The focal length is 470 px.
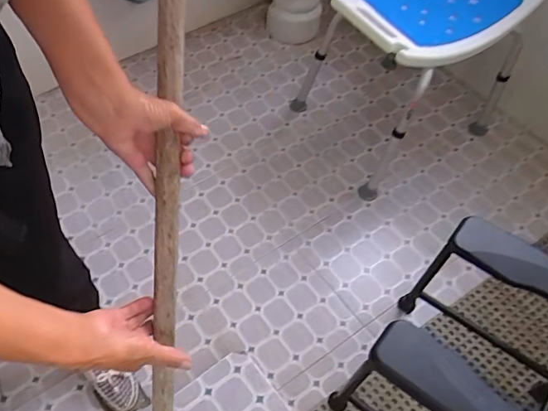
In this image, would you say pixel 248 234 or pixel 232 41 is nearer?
pixel 248 234

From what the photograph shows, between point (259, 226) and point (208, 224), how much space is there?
0.145 meters

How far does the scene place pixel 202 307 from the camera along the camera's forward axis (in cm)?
113.9

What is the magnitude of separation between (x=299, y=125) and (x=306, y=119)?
0.035 metres

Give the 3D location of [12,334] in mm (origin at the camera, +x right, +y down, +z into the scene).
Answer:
(-228, 112, 380)

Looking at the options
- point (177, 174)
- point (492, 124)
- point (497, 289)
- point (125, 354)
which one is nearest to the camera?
point (125, 354)

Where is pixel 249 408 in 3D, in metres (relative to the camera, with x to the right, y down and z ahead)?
(-0.052, 0.411, 0.916)

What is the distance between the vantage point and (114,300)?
44.23 inches

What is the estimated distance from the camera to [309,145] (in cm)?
153.7

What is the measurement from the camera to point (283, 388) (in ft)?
3.463

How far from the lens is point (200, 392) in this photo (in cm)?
92.4

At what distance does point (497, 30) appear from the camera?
1277 millimetres

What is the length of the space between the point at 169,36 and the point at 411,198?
1119mm

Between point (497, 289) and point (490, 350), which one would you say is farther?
point (497, 289)

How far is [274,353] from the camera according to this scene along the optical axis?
1109 millimetres

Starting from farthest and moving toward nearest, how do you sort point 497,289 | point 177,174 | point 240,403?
1. point 497,289
2. point 240,403
3. point 177,174

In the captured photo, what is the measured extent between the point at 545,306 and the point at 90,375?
3.680ft

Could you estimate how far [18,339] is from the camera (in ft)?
1.257

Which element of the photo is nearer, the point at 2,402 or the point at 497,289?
the point at 2,402

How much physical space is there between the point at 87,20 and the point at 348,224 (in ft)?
3.384

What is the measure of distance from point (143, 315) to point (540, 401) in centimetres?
100.3

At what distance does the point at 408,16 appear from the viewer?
127.1 centimetres

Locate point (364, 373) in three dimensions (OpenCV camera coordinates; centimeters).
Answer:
(19.6, 36.9, 102.3)
